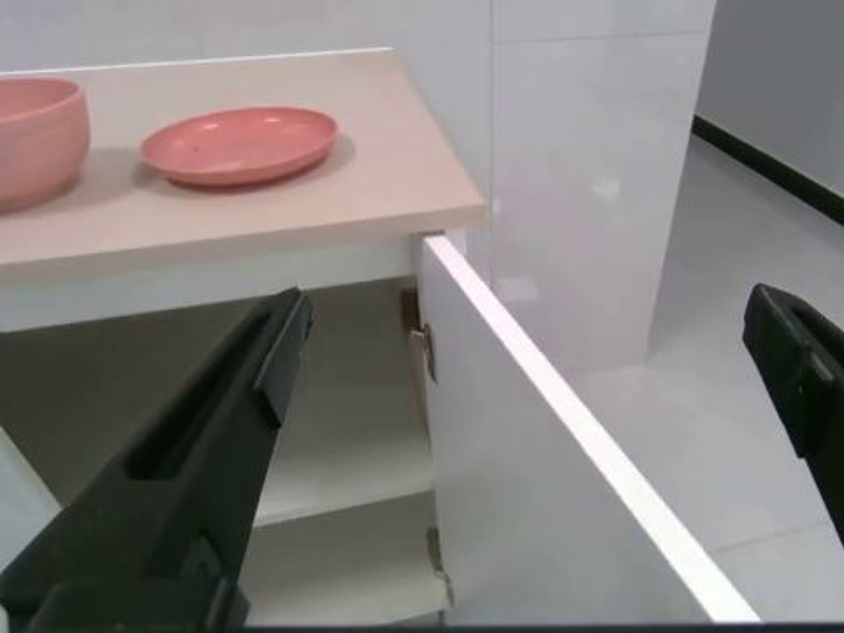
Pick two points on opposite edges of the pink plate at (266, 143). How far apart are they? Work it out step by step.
True span ≈ 16.0 cm
Endpoints: (145, 158), (336, 135)
Span in the image = √((336 - 145)² + (158 - 135)²) = 192 px
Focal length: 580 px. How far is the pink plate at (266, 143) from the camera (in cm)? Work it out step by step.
Distance = focal length · true span / span in the image = 580 · 16.0 / 192 = 48.3 cm
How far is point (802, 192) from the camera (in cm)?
184.5
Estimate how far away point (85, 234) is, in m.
0.416
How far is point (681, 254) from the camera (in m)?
1.577
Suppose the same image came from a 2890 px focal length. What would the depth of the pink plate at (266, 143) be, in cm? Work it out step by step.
Distance = focal length · true span / span in the image = 2890 · 16.0 / 192 = 240.8 cm
